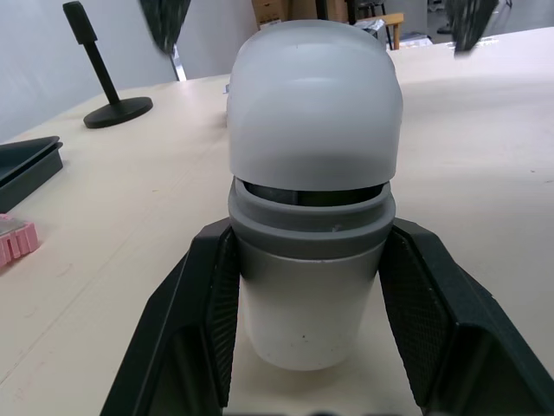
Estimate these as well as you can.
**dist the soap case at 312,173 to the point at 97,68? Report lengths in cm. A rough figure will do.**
I get 53 cm.

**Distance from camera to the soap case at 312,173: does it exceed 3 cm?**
yes

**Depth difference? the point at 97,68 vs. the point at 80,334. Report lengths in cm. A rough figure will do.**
Around 32 cm deeper.

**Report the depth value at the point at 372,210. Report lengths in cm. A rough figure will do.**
7 cm or so.

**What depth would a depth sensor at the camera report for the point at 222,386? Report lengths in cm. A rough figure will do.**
7 cm from the camera.

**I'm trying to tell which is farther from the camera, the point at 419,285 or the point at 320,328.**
The point at 320,328.

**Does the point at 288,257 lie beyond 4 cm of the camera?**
yes

